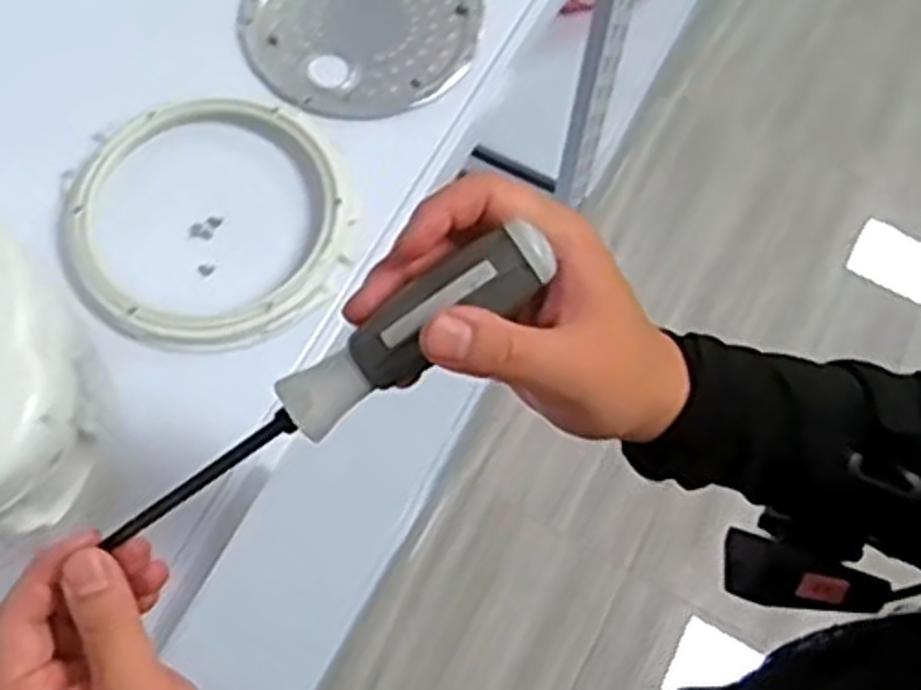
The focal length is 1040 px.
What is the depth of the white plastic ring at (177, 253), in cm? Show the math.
Edges: (58, 223), (355, 223)
Real size across the line of sight: about 20.8 cm
Apparent size = 355 - 58 = 297 px
Depth = focal length * real size / apparent size = 1040 * 20.8 / 297 = 72.8 cm
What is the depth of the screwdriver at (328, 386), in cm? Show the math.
Edges: (101, 541), (550, 244)
Real size across the line of sight: about 20.4 cm
Apparent size = sqrt((550 - 101)^2 + (541 - 244)^2) = 538 px
Depth = focal length * real size / apparent size = 1040 * 20.4 / 538 = 39.4 cm
